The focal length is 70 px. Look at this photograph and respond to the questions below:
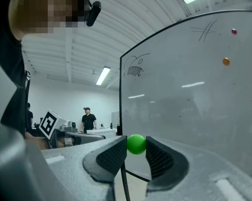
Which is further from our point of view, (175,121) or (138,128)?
(138,128)

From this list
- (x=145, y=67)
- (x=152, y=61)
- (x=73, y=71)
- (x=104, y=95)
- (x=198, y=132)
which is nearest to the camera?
(x=198, y=132)

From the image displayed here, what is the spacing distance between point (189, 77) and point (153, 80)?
0.542 ft

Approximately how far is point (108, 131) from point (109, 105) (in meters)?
2.558

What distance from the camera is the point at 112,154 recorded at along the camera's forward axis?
71mm

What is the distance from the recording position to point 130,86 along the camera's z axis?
45.4cm

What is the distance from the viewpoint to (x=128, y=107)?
441 mm

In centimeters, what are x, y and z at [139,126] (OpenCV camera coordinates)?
(6.7, 13.9, 36.3)

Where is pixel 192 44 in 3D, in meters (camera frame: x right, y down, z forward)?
(0.295, -0.263, 0.197)

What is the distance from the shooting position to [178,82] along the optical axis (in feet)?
0.814

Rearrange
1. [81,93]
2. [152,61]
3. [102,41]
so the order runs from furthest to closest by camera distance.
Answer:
[81,93], [102,41], [152,61]

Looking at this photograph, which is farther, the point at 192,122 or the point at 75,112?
the point at 75,112

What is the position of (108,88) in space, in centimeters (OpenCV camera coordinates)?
(-95.3, -62.7, 379.7)

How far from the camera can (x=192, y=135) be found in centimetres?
18.1

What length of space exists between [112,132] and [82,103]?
251.1 centimetres

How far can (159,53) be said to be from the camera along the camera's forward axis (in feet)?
1.075

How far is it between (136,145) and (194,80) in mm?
299

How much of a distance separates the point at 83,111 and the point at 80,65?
5.976ft

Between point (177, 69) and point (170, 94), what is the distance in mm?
115

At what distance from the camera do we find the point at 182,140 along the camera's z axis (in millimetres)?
206

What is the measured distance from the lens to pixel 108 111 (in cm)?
351.5

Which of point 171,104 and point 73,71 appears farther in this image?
point 73,71

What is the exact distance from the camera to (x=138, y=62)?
1.410ft
